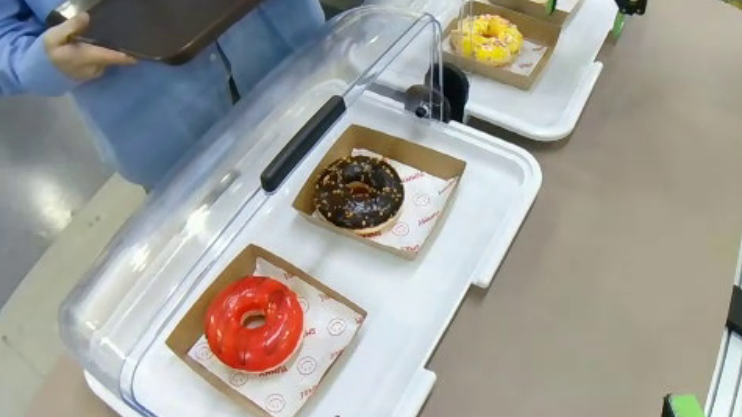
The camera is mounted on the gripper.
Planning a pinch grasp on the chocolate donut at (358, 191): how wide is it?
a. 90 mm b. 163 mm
a
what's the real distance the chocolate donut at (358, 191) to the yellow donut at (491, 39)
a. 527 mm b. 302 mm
b
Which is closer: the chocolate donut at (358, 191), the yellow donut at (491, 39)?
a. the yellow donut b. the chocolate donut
b
